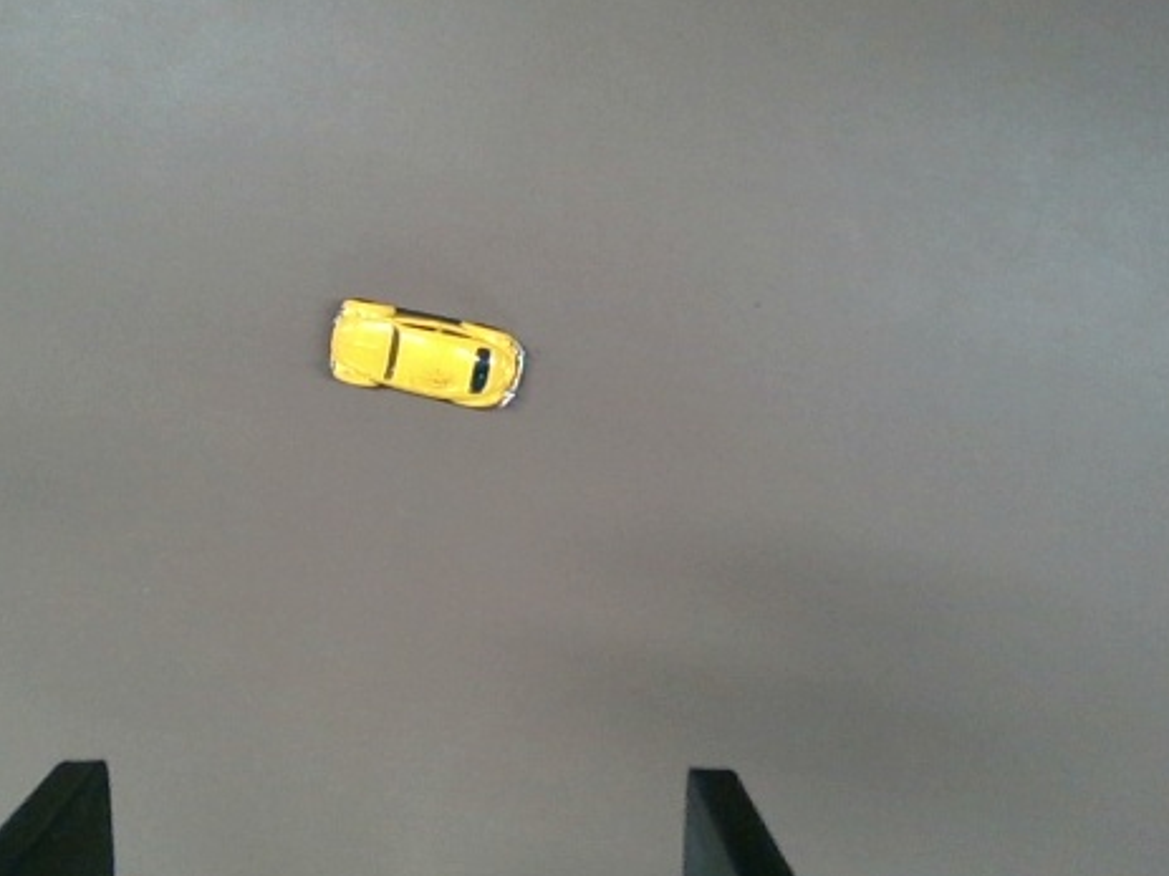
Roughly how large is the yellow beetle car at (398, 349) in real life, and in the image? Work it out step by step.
True span ≈ 11.0 cm
Edge pixels: (330, 337), (521, 373)
Span in pixels = √((521 - 330)² + (373 - 337)²) = 194 px
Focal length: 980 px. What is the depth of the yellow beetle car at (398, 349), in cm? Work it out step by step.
Depth = focal length × true span / span in pixels = 980 × 11.0 / 194 = 55.6 cm
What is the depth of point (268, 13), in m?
0.541
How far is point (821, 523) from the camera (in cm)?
58.6
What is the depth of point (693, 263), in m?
0.560
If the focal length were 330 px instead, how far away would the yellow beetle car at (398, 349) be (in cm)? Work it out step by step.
Depth = focal length × true span / span in pixels = 330 × 11.0 / 194 = 18.7 cm
